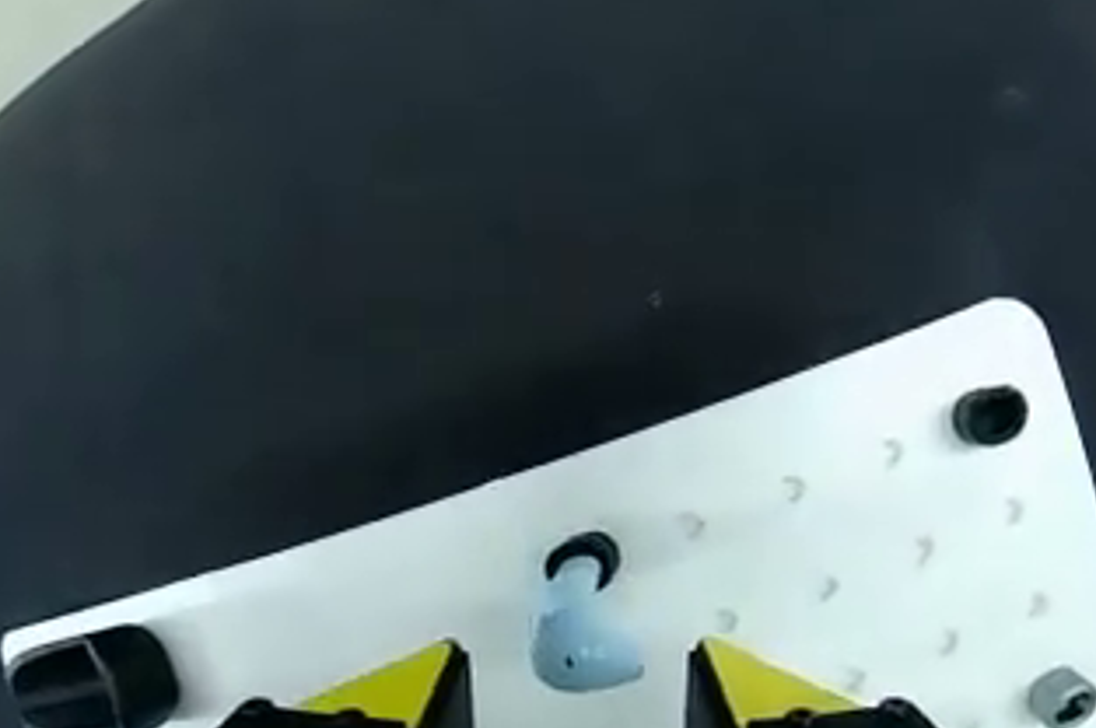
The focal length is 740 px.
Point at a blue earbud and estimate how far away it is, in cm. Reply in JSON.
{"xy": [579, 631], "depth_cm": 10.9}
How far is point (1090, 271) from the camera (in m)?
0.13
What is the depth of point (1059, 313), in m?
0.13
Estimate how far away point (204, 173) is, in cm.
17.2
